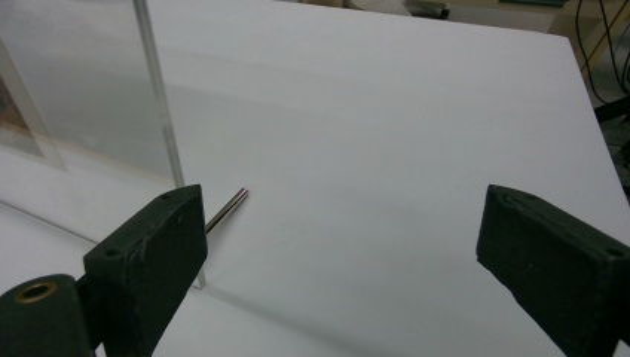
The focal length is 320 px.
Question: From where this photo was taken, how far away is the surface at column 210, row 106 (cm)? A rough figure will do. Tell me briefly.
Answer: I'd estimate 29 cm.

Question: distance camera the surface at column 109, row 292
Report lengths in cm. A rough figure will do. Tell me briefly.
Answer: 6 cm, roughly.

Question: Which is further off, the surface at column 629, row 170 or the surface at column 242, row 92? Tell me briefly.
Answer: The surface at column 629, row 170, it's more distant.

